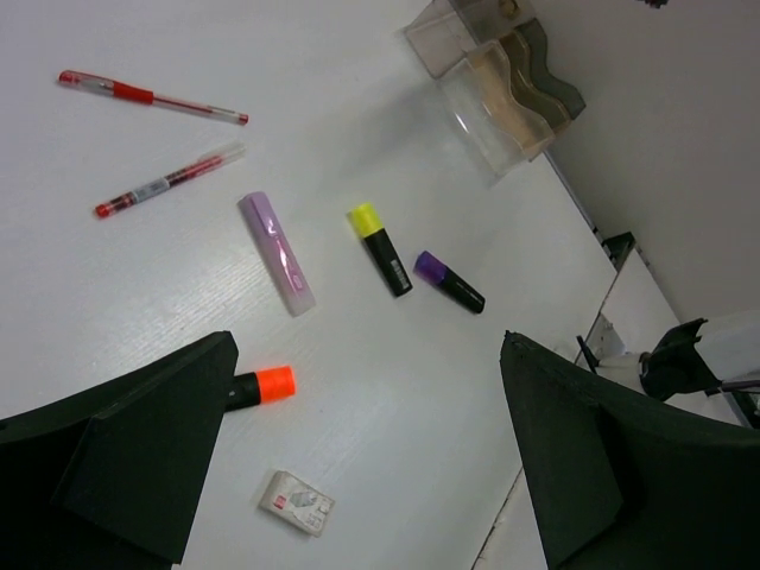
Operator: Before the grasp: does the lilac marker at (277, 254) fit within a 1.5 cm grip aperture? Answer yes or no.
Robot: No
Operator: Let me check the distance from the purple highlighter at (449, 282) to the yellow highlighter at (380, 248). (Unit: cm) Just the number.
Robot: 10
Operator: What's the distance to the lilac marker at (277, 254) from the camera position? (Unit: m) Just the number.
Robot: 0.42
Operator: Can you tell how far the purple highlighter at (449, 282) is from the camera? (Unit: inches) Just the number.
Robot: 21
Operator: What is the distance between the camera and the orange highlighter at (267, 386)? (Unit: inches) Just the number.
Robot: 15
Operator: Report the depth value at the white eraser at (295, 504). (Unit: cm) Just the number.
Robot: 37
